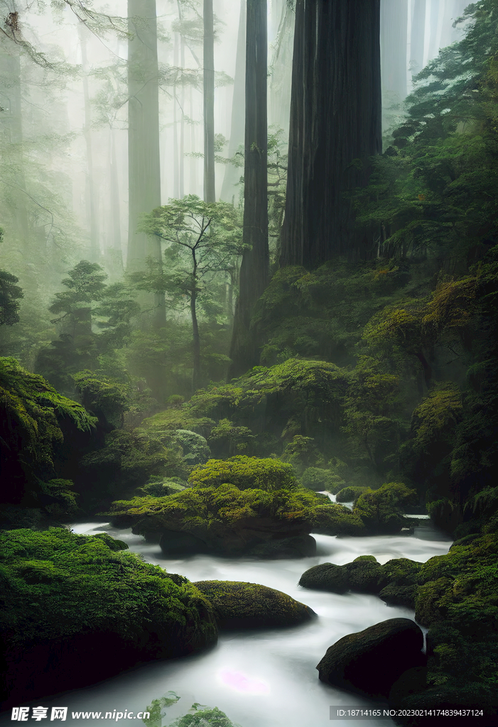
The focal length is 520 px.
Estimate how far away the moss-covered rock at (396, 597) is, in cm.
401.2
